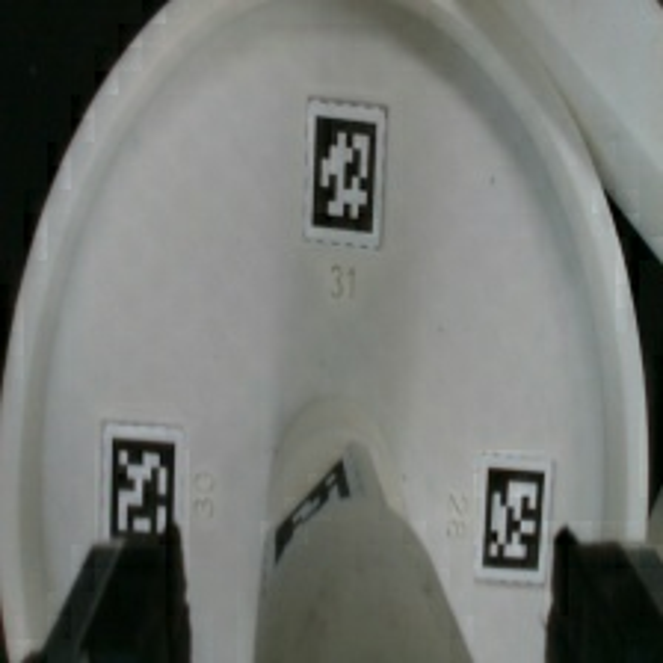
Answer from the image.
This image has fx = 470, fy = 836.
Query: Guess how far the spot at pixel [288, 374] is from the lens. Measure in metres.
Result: around 0.152 m
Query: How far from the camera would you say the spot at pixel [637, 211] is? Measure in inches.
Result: around 5.9 in
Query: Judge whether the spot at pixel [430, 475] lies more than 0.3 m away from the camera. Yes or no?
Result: no
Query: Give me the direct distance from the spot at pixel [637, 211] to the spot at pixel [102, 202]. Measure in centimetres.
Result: around 16.9 cm
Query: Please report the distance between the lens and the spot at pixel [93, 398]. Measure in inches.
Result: around 5.8 in
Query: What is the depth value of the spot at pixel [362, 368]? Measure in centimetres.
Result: around 15.4 cm
